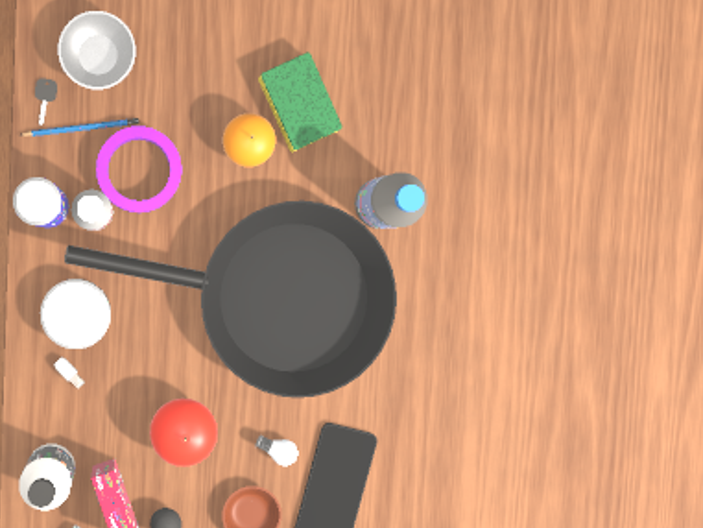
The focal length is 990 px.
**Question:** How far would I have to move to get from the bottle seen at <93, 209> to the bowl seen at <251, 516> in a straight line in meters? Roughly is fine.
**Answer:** 0.4 m

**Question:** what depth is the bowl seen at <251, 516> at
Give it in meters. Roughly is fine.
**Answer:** 1.2 m

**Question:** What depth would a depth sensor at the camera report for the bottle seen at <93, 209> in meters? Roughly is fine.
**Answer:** 1.1 m

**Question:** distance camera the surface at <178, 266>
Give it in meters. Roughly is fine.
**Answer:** 1.2 m

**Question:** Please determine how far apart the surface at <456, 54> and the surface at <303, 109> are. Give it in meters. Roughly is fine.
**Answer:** 0.2 m

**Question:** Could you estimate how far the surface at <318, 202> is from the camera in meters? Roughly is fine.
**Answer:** 1.3 m

